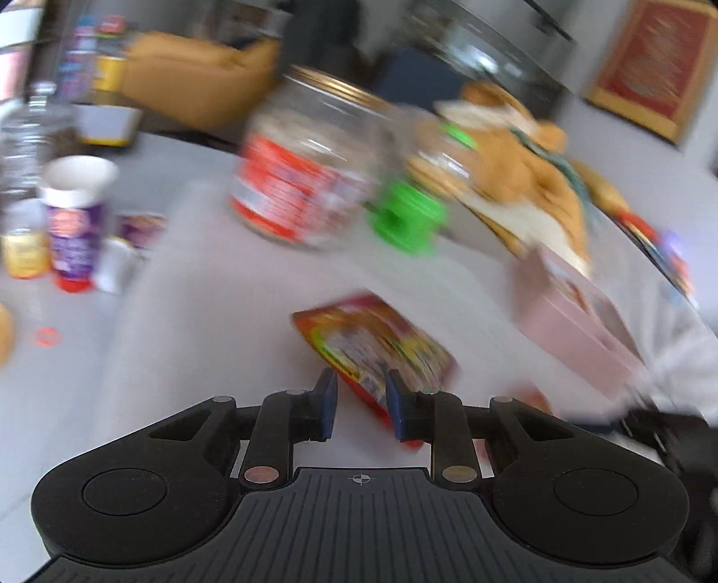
**Depth estimate for the spot at (205,528), please.**
4.3 cm

**The spot at (453,56): how much farther than the spot at (189,341)?**
117.0 cm

**Which is farther out, the spot at (558,426) or the spot at (625,294)?**
the spot at (625,294)

**How far is the spot at (558,426) located from the spot at (625,294)?**
116.7 cm

**Determine whether the spot at (332,206) or the spot at (312,399) is closer to the camera.**
the spot at (312,399)

